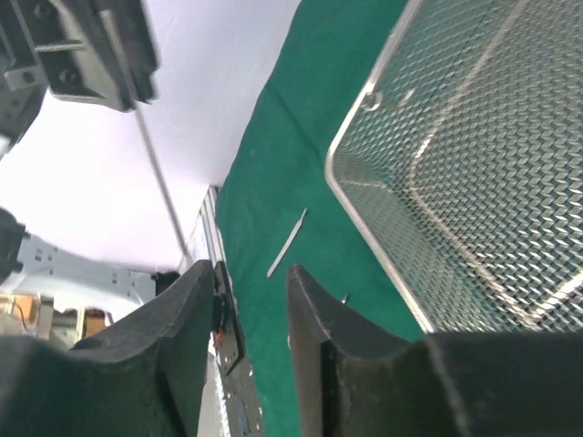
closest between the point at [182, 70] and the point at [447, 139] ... The point at [447, 139]
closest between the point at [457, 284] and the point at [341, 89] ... The point at [457, 284]
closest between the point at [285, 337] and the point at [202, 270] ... The point at [202, 270]
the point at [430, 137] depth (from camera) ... 34cm
